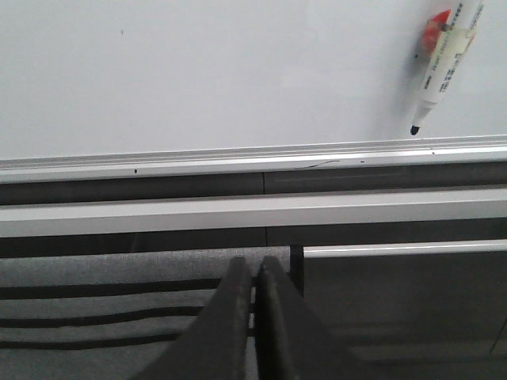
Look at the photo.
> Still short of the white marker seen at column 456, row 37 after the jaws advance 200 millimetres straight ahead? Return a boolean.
False
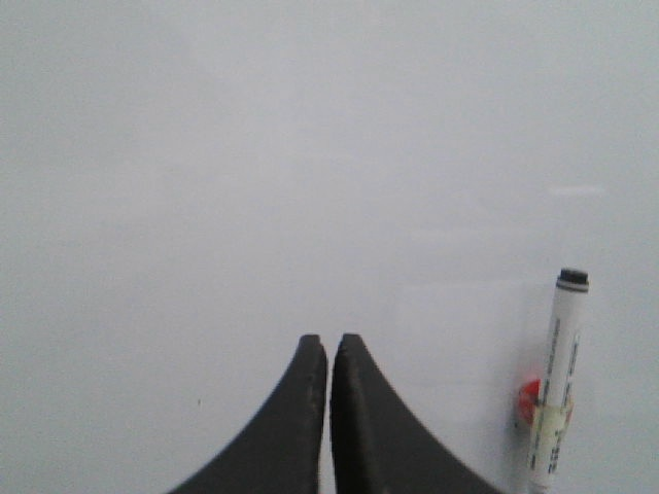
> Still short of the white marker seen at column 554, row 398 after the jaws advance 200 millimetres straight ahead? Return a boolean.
False
